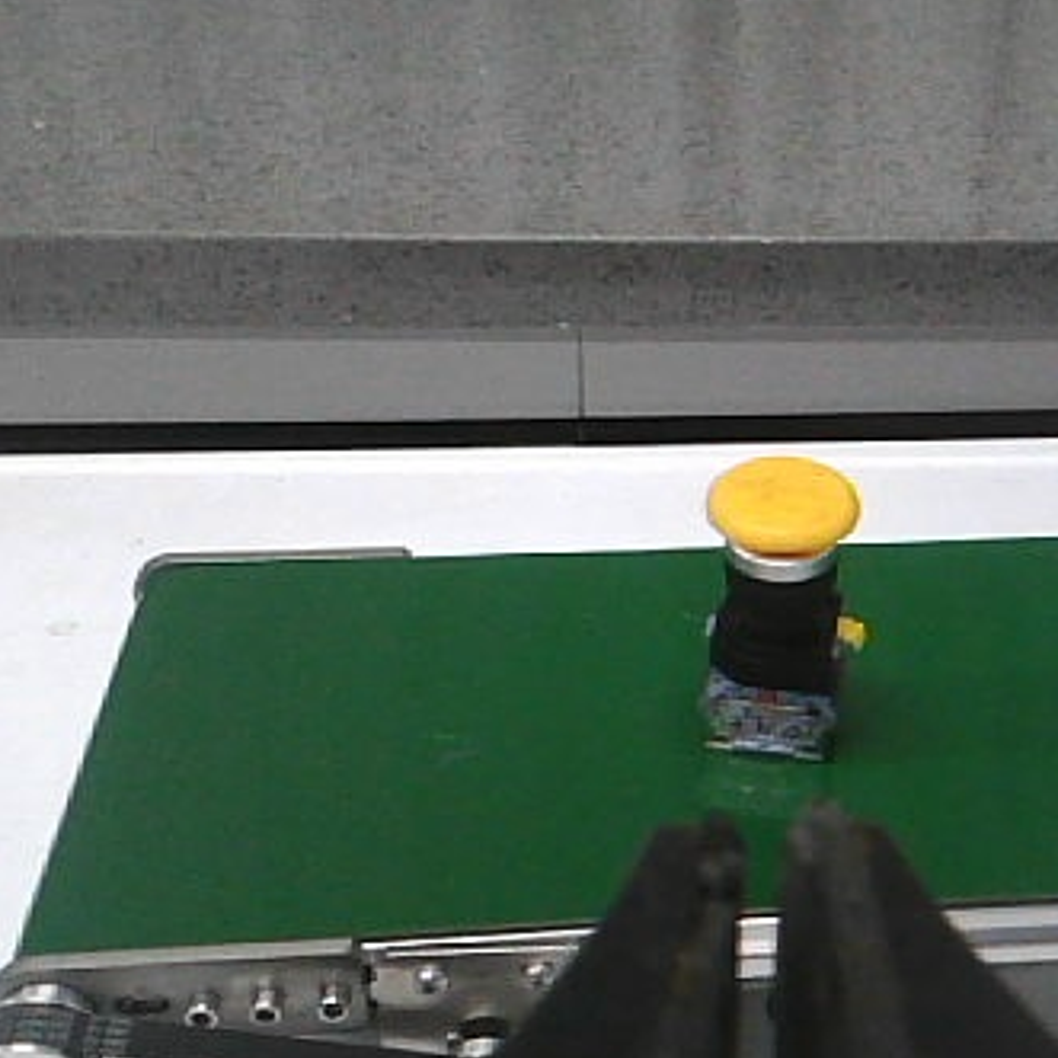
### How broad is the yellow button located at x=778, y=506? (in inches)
About 1.5 in across.

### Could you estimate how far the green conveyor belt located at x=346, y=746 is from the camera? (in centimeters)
About 41.2 cm from the camera.

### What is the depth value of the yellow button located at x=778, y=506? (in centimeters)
It's roughly 38.7 cm from the lens.

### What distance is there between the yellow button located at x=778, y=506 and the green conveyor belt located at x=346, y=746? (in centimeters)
Looks like 13.1 cm.

